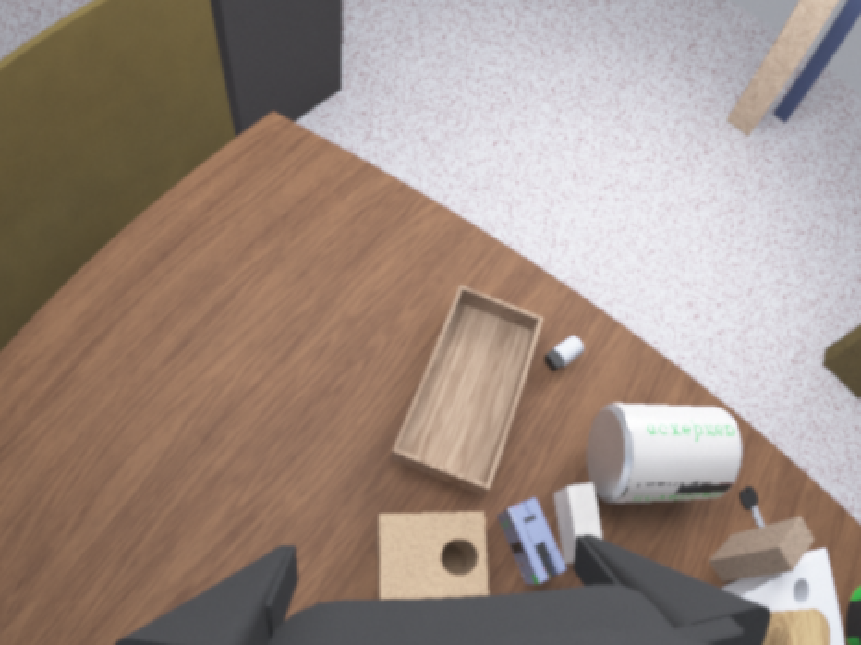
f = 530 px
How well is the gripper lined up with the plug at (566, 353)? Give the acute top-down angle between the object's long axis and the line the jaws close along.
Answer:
32°.
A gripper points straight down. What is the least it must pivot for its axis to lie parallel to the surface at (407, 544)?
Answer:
90°.
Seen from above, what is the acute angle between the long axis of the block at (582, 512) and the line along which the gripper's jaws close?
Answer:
86°.
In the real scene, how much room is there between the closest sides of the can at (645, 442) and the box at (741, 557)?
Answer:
5 cm.
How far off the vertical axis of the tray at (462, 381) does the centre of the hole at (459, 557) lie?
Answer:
14 cm.
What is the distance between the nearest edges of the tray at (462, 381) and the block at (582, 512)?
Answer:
5 cm.
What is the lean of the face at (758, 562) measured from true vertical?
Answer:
0°.
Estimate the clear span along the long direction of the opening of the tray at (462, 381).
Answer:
15 cm.
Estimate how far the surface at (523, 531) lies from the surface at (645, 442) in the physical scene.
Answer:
11 cm.
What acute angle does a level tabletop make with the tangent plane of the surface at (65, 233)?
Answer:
90°.
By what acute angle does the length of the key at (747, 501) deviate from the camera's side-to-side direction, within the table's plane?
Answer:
67°.
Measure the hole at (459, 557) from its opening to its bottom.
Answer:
4 cm.
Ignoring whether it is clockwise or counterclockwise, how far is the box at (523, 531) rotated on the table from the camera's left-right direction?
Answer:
67°.
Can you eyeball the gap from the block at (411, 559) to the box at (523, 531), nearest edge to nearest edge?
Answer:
2 cm.
